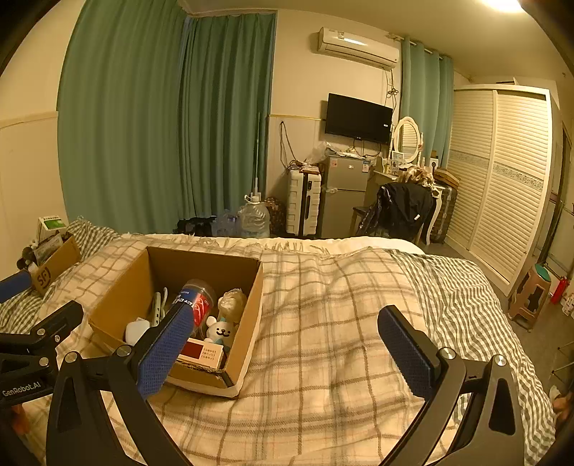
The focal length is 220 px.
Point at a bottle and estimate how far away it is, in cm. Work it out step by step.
Location: (254, 214)
Opposite edges: (239, 218), (269, 214)
Size in the image = sqrt((269 - 239)^2 + (218 - 214)^2) = 30 px
True size ≈ 23.6 cm
Distance from the camera = focal length * true size / size in the image = 220 * 23.6 / 30 = 173.1 cm
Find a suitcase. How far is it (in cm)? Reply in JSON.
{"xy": [439, 230], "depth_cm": 214.6}
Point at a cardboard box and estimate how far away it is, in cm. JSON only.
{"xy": [158, 267], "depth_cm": 35.5}
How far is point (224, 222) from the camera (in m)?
1.934
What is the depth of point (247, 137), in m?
2.079
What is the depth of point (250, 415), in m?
0.210
